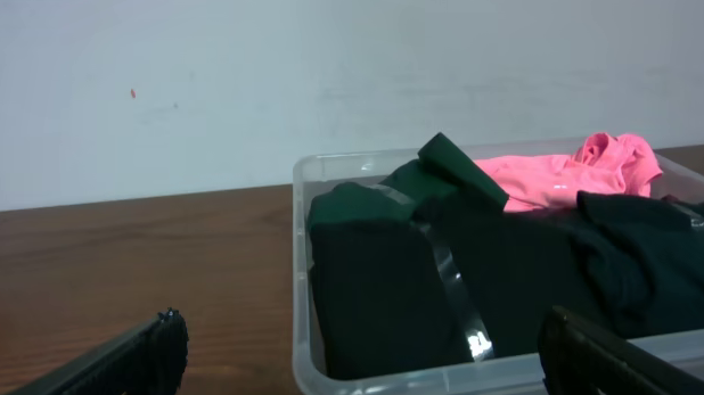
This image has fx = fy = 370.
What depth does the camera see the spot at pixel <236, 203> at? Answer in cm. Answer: 58.2
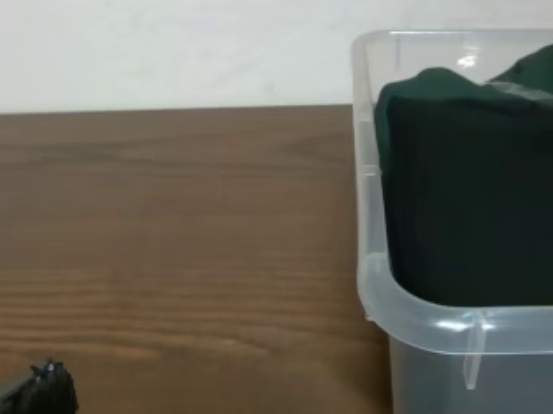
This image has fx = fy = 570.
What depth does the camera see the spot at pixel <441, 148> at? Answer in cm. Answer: 21.7
